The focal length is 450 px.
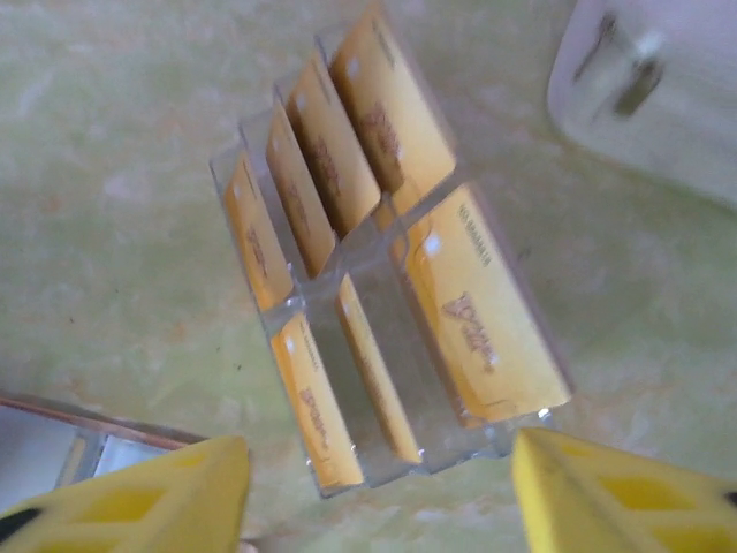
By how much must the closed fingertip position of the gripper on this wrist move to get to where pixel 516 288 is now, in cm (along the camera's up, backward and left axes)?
(3.2, -7.1, -5.1)

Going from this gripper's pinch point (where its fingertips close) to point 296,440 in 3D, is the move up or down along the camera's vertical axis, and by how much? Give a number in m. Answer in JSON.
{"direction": "down", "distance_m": 0.056}

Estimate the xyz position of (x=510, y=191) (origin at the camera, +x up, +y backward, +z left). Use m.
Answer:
(0.057, -0.297, -0.092)

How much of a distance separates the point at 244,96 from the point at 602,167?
25.2 centimetres

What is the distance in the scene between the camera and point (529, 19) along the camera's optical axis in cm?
33.5

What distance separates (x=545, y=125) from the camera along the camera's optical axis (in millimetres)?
311

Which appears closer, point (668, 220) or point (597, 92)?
point (597, 92)

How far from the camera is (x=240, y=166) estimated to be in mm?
259

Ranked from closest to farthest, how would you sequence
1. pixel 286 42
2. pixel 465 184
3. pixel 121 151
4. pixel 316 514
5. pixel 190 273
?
pixel 465 184 → pixel 316 514 → pixel 190 273 → pixel 121 151 → pixel 286 42

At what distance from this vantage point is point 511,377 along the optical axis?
0.557 ft

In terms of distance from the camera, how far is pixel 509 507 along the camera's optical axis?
0.804 ft

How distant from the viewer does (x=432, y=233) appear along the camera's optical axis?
19.0 cm

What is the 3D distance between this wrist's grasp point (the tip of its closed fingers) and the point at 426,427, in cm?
17.0

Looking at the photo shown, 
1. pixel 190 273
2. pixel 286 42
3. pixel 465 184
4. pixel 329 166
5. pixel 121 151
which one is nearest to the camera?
pixel 465 184

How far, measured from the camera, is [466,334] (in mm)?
183

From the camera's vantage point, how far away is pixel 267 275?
250 mm

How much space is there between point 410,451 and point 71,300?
8.80 inches

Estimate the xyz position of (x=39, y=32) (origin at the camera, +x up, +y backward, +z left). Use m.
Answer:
(0.178, -0.324, 0.242)

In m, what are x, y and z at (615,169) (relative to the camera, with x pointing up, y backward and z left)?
(0.073, -0.302, -0.166)

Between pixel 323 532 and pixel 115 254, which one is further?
pixel 115 254

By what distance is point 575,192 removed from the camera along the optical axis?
0.297 meters

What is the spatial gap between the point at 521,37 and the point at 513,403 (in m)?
0.283

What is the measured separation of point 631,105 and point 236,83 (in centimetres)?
25.4

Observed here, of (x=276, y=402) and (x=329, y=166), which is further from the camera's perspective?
(x=276, y=402)

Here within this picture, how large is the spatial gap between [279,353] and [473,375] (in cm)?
11.8

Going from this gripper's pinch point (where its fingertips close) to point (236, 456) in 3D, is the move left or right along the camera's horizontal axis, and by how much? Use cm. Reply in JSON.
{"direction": "left", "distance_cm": 2.8}

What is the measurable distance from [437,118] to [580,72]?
0.139 metres
